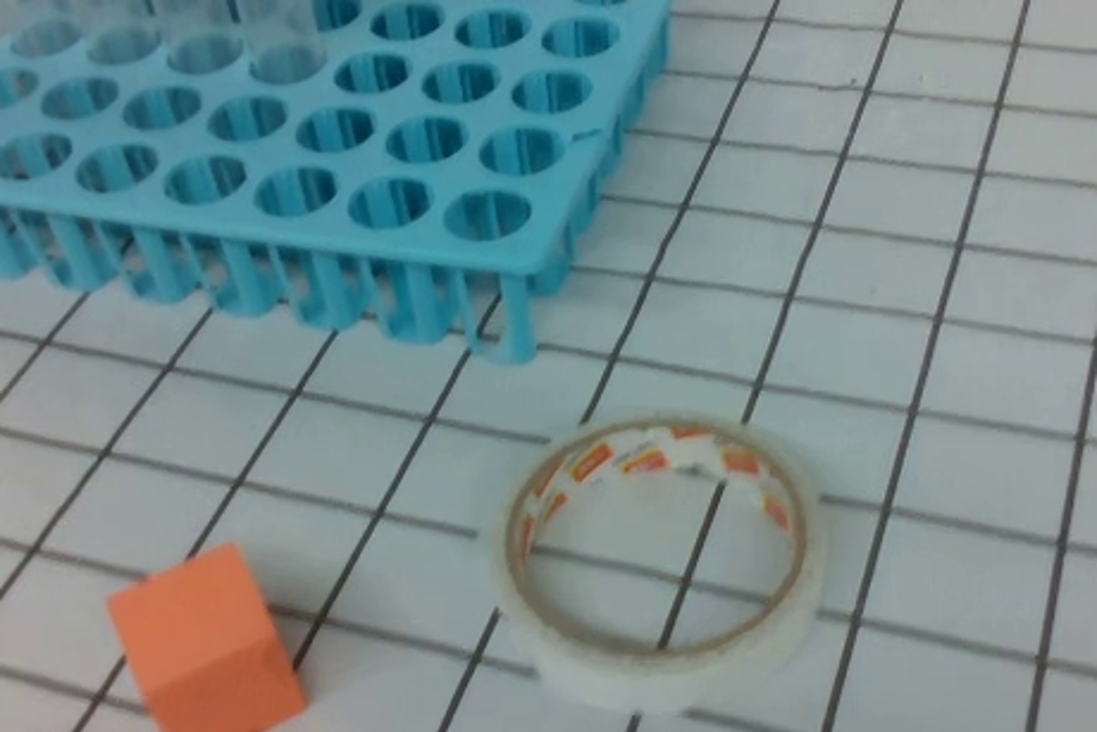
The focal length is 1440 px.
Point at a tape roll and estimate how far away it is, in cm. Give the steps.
Position in the image: (595, 668)
Opposite edges: (494, 563), (826, 563)
Span in pixels = 826 - 494 = 332 px
Real span ≈ 9.1 cm
Depth = focal length × real span / span in pixels = 1440 × 9.1 / 332 = 39.5 cm
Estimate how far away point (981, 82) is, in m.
0.552
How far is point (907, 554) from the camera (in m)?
0.411
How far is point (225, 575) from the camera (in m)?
0.376
